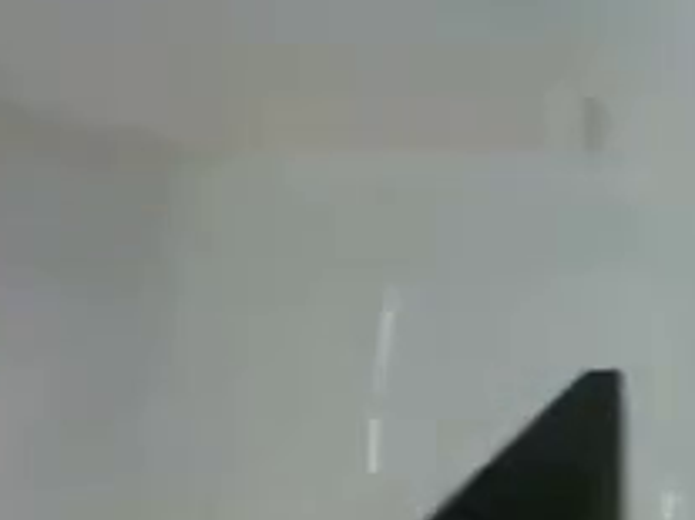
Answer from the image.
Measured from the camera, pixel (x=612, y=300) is 16.7 centimeters away.
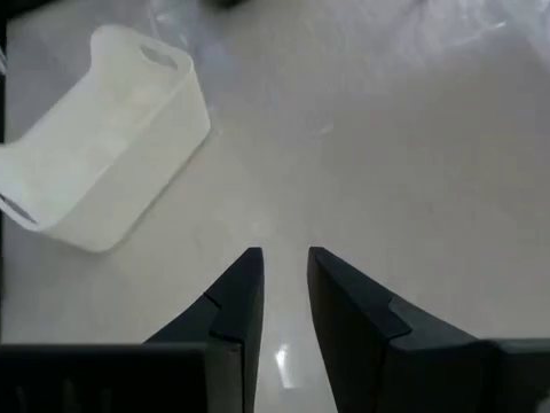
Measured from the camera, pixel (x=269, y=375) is 28.6 centimeters away.
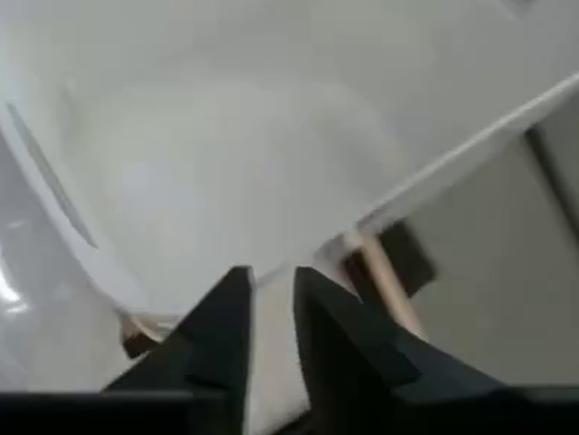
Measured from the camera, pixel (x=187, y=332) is 7.2 centimeters away.
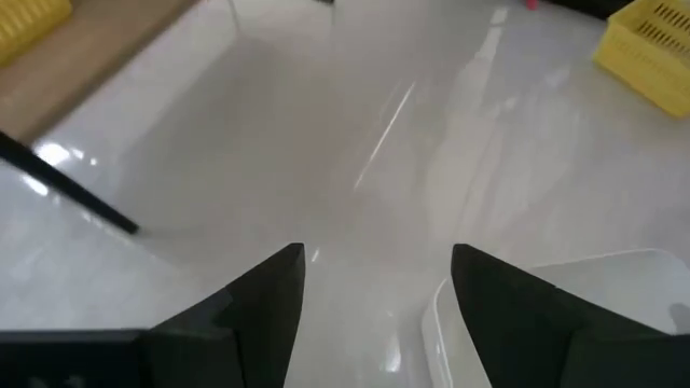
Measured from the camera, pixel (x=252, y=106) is 42.0 centimeters away.
